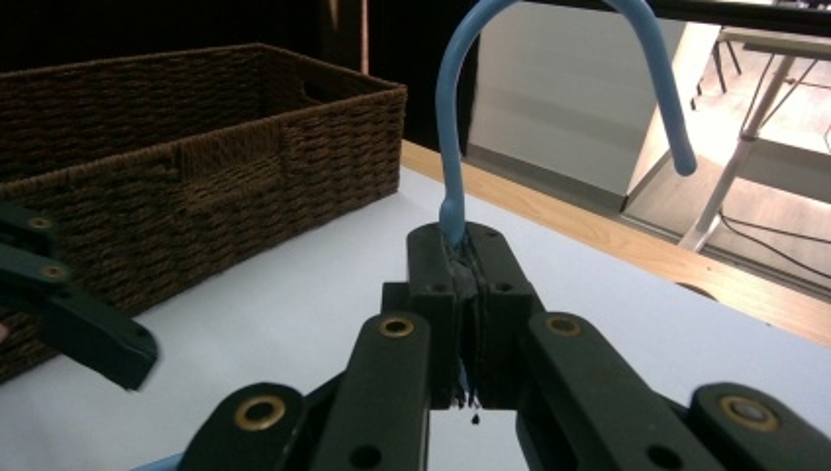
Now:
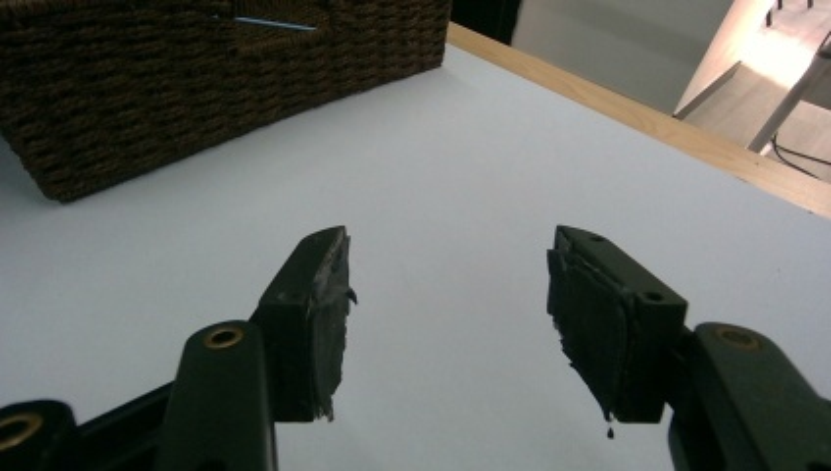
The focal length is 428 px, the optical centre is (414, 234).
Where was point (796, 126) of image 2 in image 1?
[737, 197]
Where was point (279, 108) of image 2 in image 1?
[232, 256]
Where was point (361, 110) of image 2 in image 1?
[318, 247]
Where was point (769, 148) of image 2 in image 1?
[717, 220]
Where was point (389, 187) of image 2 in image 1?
[346, 336]
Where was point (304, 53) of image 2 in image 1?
[257, 202]
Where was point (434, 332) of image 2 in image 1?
out of view
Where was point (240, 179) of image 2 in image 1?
[187, 340]
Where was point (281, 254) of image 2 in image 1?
hidden
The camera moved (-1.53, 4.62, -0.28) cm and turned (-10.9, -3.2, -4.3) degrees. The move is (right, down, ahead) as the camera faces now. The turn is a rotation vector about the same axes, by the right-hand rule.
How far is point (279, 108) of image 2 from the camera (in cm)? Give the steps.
Match in image 1: (232, 256)
Lens distortion: small
With the camera's turn undone = (232, 256) rotated by (10.9, 3.2, 4.3) degrees = (260, 162)
Disparity in y = 162 − 108 = 54 px
Pixels from centre = 162 − 234 = -72 px
Depth = (focal length × move down − pixels from centre × move ahead) / disparity = (428 × 4.62 − (-72) × (-0.28)) / 54 = (1977.36 − 20.16) / 54 = 1957.2 / 54 = 36.2 cm
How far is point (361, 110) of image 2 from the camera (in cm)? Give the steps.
Match in image 1: (318, 247)
Lens distortion: small
With the camera's turn undone = (318, 247) rotated by (10.9, 3.2, 4.3) degrees = (344, 159)
Disparity in y = 159 − 110 = 49 px
Pixels from centre = 159 − 234 = -75 px
Depth = (focal length × move down − pixels from centre × move ahead) / disparity = (428 × 4.62 − (-75) × (-0.28)) / 49 = (1977.36 − 21) / 49 = 1956.36 / 49 = 39.9 cm
